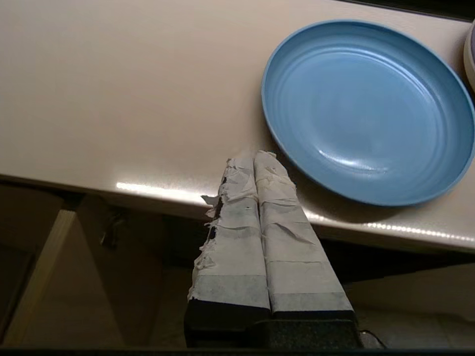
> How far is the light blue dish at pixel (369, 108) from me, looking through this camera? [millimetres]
I'd say 313 mm.
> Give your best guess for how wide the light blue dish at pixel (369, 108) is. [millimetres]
196 mm wide.
